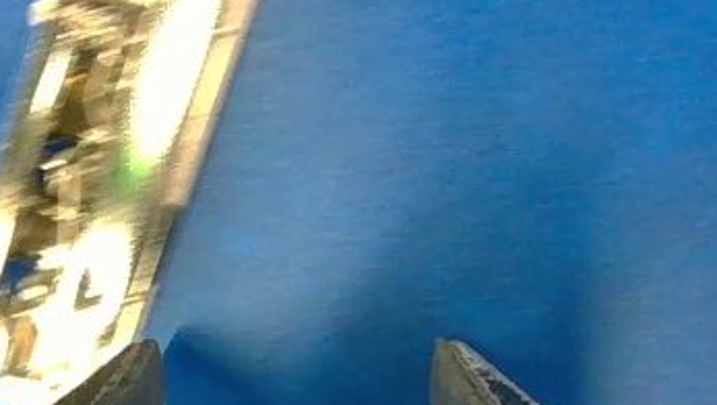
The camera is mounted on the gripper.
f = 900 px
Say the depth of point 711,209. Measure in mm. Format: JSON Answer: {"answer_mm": 154}
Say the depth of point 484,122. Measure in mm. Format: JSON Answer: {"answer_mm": 155}
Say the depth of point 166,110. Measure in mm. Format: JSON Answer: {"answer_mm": 156}
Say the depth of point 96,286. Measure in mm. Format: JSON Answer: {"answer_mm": 156}
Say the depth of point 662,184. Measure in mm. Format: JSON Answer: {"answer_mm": 154}
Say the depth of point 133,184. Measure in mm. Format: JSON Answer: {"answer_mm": 156}
